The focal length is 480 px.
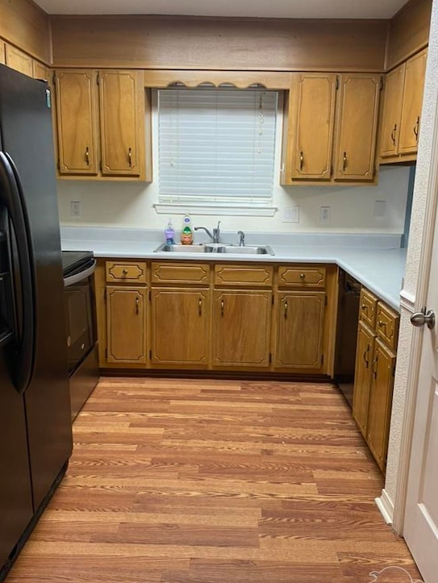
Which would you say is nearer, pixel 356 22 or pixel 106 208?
pixel 356 22

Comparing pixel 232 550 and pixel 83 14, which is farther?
pixel 83 14

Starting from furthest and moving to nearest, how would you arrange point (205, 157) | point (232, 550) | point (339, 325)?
point (205, 157), point (339, 325), point (232, 550)

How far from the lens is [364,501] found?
2.13 meters

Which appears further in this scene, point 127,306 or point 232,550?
point 127,306

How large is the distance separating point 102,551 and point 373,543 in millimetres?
1069

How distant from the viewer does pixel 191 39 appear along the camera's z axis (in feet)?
10.8

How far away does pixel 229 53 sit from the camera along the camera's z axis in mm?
3310

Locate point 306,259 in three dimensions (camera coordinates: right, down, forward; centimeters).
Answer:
(59, -22, 322)

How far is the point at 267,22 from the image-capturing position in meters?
3.26

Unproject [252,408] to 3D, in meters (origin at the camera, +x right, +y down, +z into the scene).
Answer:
(0.21, 0.75, 3.03)

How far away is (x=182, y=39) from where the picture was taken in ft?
10.8

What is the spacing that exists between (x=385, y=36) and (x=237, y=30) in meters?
1.01

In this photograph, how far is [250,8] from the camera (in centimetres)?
307

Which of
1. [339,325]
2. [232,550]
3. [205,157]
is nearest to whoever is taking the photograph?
[232,550]

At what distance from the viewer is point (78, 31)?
10.8ft

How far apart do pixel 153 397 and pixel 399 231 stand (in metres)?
2.30

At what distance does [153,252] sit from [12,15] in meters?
1.61

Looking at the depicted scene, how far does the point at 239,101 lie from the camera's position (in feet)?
12.0

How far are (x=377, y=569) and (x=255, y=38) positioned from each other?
10.5 ft

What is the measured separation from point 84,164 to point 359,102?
6.57 feet

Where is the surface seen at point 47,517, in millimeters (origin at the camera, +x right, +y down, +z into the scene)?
(-727, 956, 2014)

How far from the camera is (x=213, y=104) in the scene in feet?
12.0
